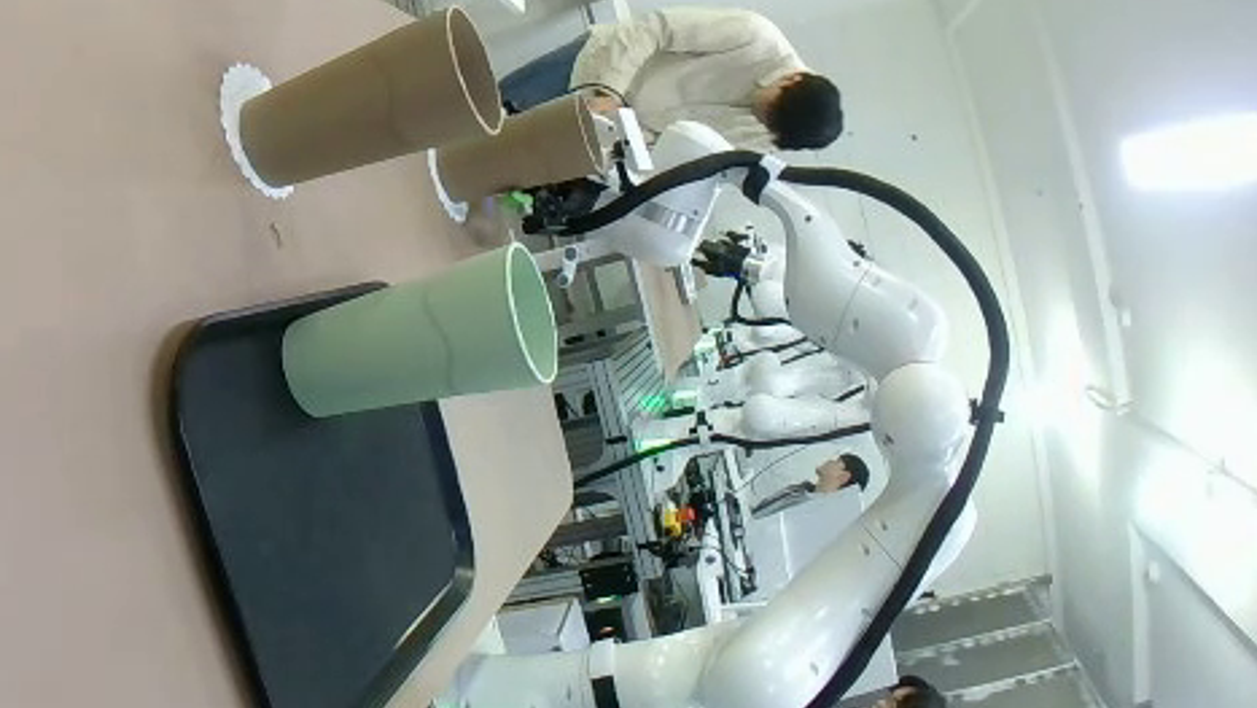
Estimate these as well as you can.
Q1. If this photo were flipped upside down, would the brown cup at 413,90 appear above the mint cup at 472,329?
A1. no

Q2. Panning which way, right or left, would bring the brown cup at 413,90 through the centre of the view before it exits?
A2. left

